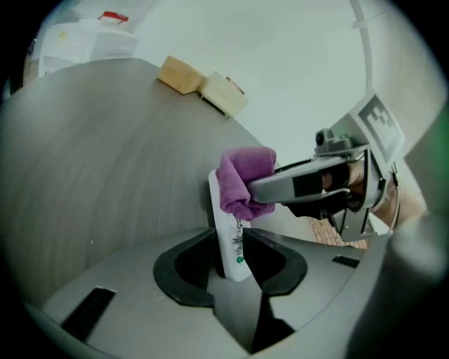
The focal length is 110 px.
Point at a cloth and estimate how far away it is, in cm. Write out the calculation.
Position in the image: (243, 165)
Edge pixels: (244, 219), (246, 147)
Span in pixels = √((246 - 244)² + (219 - 147)²) = 72 px
Real span ≈ 8.1 cm
Depth = focal length × real span / span in pixels = 110 × 8.1 / 72 = 12.4 cm
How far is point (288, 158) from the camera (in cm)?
105.4
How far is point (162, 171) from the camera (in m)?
0.106
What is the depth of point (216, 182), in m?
0.127
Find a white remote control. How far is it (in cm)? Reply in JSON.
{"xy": [229, 227], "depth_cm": 10.7}
